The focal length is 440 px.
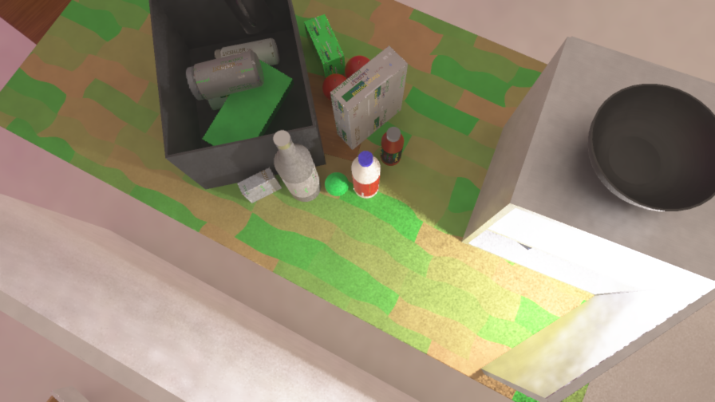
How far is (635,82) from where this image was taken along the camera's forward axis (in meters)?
0.720

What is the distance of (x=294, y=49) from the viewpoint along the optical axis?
3.819 ft

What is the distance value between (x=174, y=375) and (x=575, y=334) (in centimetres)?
67.1

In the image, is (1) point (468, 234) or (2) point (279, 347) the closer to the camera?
(1) point (468, 234)

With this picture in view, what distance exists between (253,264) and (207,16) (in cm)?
102.5

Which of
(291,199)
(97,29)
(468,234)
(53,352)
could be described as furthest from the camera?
(53,352)

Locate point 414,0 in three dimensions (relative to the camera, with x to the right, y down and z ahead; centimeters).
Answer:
(27.3, -96.0, 211.1)

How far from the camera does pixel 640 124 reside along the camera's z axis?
69.0 cm

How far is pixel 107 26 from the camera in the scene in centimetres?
120.1

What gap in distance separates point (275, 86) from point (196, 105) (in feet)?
0.795

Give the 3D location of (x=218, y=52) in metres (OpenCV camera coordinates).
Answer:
(-0.347, -0.371, 1.099)

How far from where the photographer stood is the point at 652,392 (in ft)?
5.409

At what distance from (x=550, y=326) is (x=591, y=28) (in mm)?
1674

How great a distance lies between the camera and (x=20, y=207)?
1.248 metres

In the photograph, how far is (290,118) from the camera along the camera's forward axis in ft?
3.656

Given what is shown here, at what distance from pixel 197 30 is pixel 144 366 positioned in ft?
2.794

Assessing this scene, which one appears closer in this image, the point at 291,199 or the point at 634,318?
the point at 634,318

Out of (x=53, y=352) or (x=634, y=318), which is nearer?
(x=634, y=318)

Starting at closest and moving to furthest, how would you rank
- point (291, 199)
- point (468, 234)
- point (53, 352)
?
point (468, 234) → point (291, 199) → point (53, 352)

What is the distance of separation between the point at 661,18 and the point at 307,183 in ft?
6.721

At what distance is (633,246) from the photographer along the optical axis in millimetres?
653

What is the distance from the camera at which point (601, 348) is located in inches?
26.05

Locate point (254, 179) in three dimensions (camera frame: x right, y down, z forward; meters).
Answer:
(-0.232, -0.049, 0.990)
